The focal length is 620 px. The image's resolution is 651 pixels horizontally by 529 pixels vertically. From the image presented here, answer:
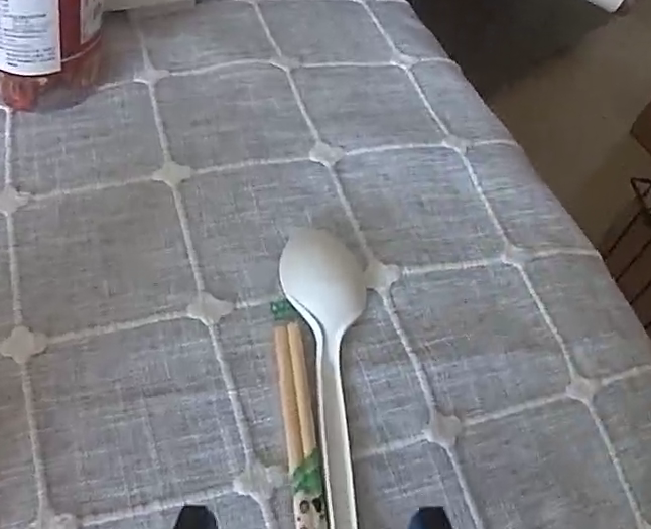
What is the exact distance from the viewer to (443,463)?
0.706 ft

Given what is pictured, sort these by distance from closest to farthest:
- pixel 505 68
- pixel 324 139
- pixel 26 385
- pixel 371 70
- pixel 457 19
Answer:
pixel 26 385 → pixel 324 139 → pixel 371 70 → pixel 457 19 → pixel 505 68

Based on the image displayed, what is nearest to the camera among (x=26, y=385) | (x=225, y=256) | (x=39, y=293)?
(x=26, y=385)

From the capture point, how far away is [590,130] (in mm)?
924

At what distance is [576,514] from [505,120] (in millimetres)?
733

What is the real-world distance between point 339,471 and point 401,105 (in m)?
0.202

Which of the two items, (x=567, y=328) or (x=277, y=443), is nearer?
(x=277, y=443)

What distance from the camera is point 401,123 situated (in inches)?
12.44

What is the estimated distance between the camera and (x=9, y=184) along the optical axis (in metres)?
0.246

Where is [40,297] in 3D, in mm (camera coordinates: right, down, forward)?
(-108, 10, 219)

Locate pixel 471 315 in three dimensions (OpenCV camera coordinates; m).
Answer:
(0.062, 0.021, 0.258)

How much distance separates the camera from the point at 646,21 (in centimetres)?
135.9

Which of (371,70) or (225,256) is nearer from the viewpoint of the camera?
(225,256)

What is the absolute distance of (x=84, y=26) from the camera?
0.252 m

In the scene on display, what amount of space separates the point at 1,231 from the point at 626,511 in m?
0.281

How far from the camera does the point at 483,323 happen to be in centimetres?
25.6

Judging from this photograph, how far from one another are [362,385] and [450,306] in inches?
2.24

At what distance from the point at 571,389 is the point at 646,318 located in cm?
32.5

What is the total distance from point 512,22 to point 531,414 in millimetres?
625

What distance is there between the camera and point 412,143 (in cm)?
30.7

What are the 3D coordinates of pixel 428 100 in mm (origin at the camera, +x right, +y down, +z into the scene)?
(57, -92, 333)

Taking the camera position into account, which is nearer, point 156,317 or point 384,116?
point 156,317

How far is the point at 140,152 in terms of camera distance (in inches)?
10.67
